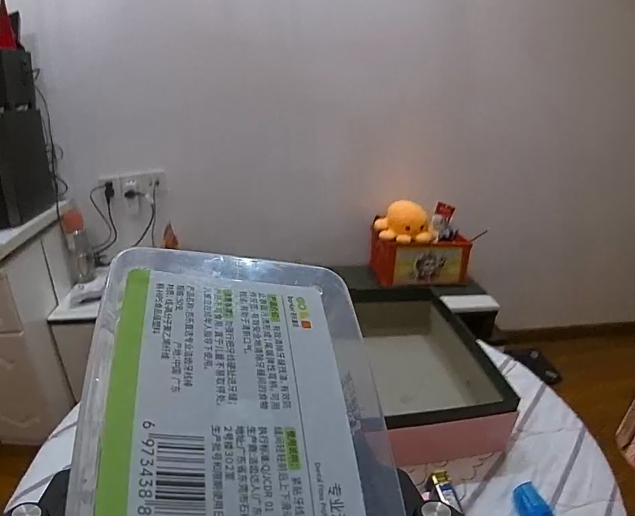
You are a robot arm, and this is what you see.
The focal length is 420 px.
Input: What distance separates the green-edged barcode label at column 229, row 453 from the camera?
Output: 6.2 centimetres, roughly.
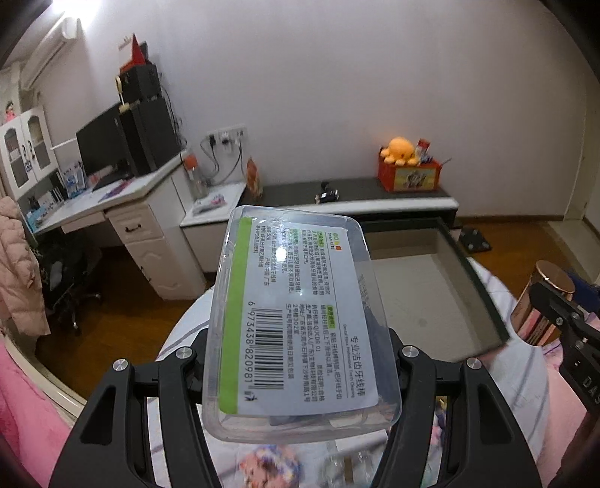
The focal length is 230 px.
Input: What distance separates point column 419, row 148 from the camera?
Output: 112.8 centimetres, roughly.
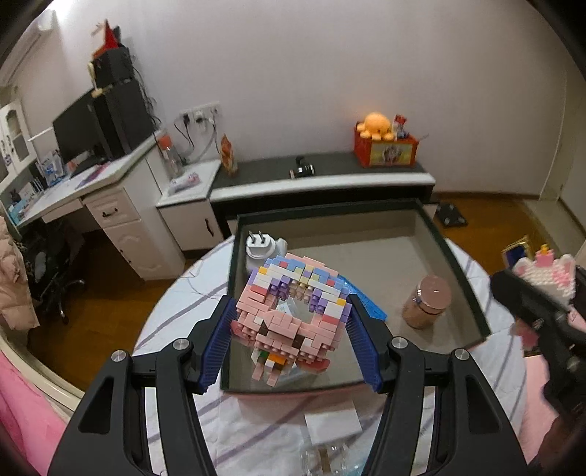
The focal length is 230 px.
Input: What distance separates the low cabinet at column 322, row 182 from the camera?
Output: 101.4 centimetres, roughly.
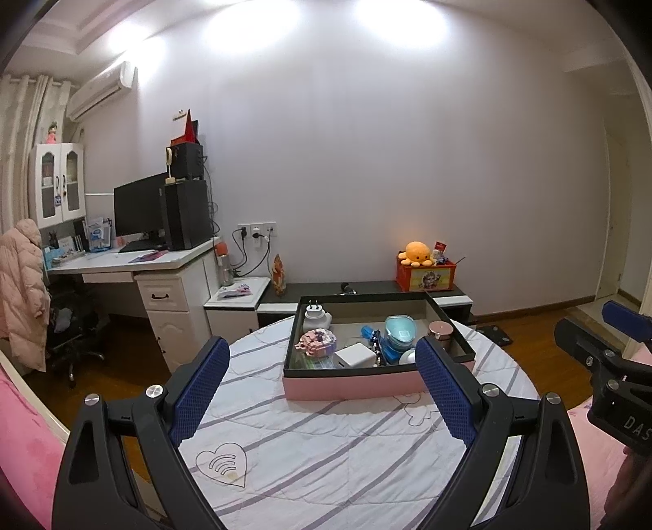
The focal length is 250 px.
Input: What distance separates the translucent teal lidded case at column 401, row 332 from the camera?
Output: 38.3 centimetres, roughly.
